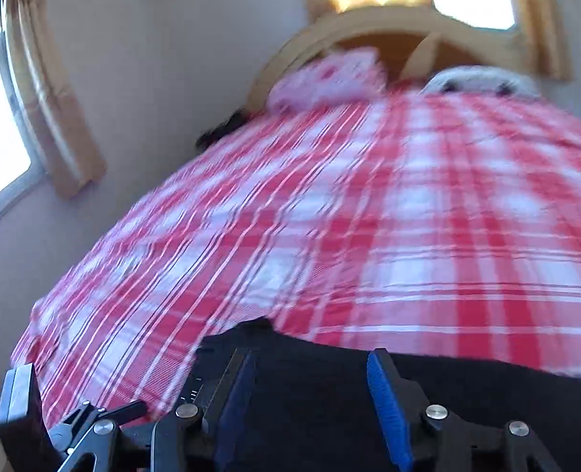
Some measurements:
Input: How far back from the lens is the spot at pixel (448, 334)?
Output: 19.3 centimeters
Input: Is the spot at pixel (331, 320) at a shallower depth than the spot at pixel (320, 57)?
Output: Yes
Input: Let me check the distance from the spot at pixel (448, 334) to the spot at pixel (331, 320).
Output: 10.7 centimeters
Input: In three-dimensional space, how far apart are the spot at pixel (230, 233) and the spot at pixel (363, 117)?
Output: 67.1 centimeters
